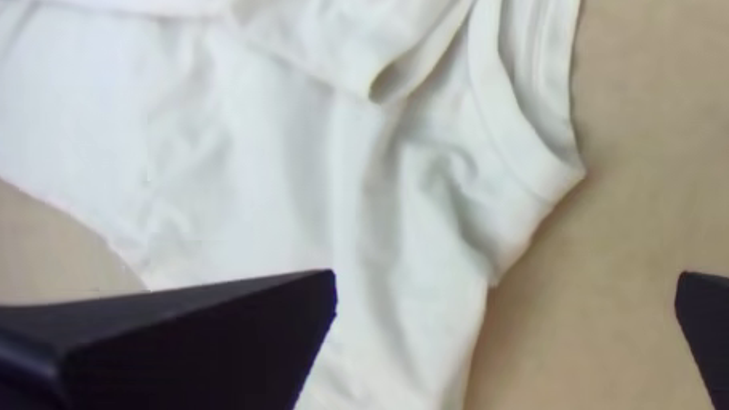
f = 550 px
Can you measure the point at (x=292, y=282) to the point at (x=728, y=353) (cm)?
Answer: Around 7.6 cm.
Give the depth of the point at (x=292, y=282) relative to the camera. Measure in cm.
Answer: Around 9.5 cm.
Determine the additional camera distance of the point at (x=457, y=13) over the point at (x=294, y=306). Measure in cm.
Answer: Around 12.7 cm.
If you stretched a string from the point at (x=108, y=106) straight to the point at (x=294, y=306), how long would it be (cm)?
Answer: Around 26.2 cm.
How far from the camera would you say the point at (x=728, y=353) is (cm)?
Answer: Around 7.7 cm.
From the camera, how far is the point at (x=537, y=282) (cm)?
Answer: Around 21.7 cm.
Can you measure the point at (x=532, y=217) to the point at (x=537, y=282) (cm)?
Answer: Around 2.8 cm.
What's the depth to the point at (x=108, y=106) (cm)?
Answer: Around 30.3 cm.
